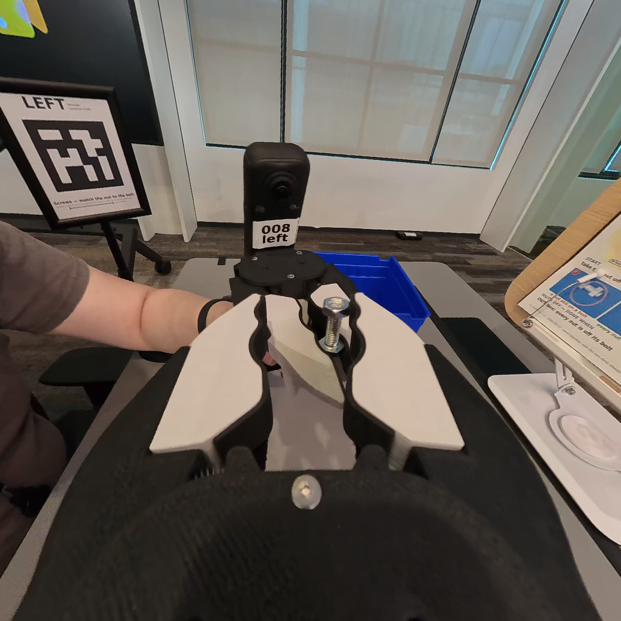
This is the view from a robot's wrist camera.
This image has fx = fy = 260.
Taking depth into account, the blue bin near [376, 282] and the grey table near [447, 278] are 26.5 cm apart.
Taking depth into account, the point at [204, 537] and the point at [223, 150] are 293.5 cm apart.
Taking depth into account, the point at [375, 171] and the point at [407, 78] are 75.4 cm apart.
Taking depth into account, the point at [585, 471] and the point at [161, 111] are 272.9 cm apart.
